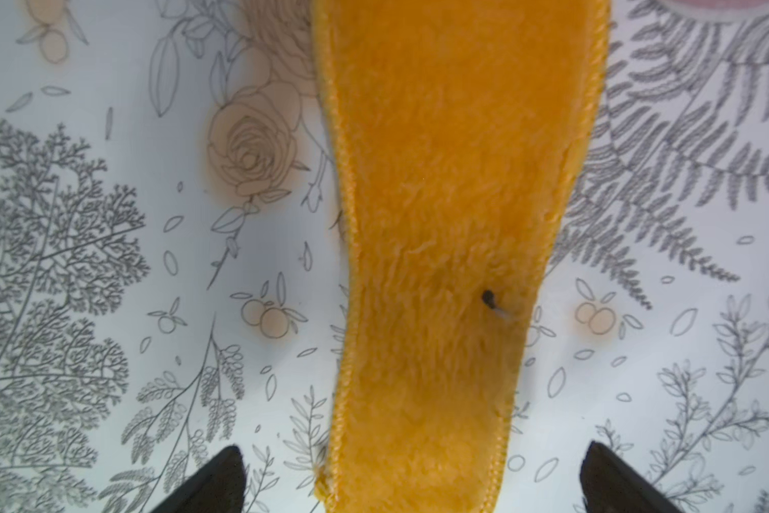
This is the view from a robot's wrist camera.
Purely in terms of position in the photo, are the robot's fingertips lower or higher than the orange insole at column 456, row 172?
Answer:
Lower.
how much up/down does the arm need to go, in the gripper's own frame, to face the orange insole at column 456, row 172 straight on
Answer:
6.7 cm up.
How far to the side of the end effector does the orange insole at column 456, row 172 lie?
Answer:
1.3 cm right.
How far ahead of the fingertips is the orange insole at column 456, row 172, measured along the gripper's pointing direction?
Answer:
3.8 cm.
